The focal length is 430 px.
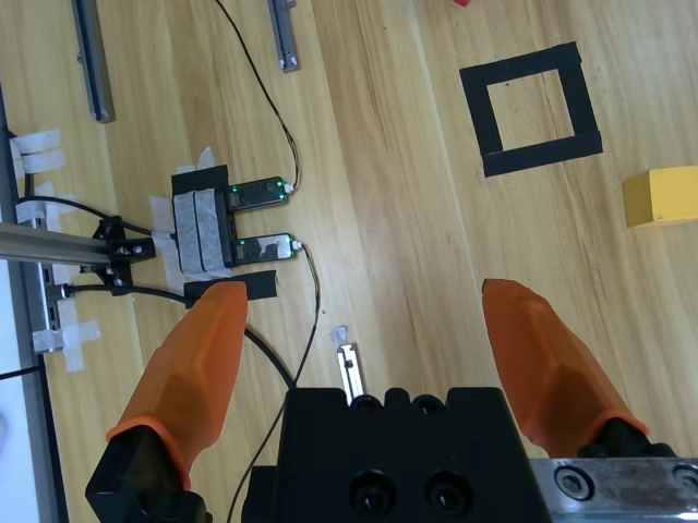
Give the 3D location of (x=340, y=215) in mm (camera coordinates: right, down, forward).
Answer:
(-7, -50, 389)

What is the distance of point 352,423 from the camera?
0.077 metres

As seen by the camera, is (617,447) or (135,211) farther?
(135,211)

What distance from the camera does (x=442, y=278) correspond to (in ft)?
1.236

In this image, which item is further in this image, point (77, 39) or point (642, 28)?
point (77, 39)

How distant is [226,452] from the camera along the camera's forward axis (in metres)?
0.390

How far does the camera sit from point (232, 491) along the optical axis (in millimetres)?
388

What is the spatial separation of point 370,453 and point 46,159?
0.487 meters

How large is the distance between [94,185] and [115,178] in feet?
0.075

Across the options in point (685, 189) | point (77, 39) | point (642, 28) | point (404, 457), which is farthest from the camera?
point (77, 39)

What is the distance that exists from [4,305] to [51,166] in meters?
0.145

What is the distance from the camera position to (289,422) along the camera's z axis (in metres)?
0.077

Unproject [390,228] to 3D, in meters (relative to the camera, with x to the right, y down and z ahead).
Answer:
(0.038, -0.038, 0.383)

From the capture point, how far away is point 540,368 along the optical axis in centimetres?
10.9

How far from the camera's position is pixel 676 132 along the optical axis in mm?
361

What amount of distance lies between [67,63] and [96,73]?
0.153ft

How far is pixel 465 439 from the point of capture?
0.073 meters

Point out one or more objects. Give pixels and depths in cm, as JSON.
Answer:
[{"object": "tape rectangle", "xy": [540, 158], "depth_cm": 37.2}, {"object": "yellow cube", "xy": [660, 196], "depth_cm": 32.5}]
